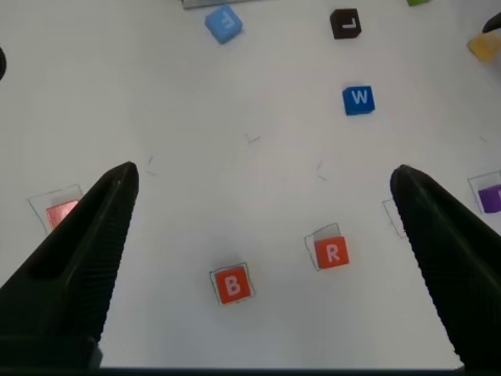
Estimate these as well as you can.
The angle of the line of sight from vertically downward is 15°.
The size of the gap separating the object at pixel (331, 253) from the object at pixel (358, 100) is 139 mm.
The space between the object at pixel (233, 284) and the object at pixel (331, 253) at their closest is 75 mm.
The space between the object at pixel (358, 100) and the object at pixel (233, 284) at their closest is 208 mm.
